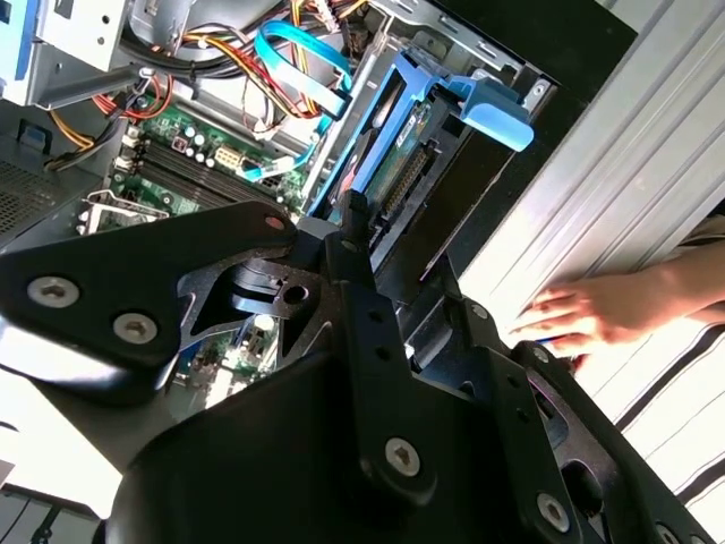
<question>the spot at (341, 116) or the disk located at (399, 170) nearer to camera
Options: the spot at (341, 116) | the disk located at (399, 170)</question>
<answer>the disk located at (399, 170)</answer>
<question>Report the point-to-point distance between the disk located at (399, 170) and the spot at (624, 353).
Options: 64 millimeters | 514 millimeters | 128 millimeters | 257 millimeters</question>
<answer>514 millimeters</answer>
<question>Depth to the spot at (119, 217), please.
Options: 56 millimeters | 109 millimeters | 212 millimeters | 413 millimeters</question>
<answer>413 millimeters</answer>
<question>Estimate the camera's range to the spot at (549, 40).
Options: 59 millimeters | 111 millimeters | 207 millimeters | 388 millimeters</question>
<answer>207 millimeters</answer>
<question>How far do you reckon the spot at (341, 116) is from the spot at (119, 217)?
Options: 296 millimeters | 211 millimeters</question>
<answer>296 millimeters</answer>
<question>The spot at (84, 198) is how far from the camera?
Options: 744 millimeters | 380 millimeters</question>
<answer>380 millimeters</answer>
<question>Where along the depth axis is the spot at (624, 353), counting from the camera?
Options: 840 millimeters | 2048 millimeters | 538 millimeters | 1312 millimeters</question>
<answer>538 millimeters</answer>
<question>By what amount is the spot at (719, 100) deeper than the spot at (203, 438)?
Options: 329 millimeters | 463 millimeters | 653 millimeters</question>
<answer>329 millimeters</answer>
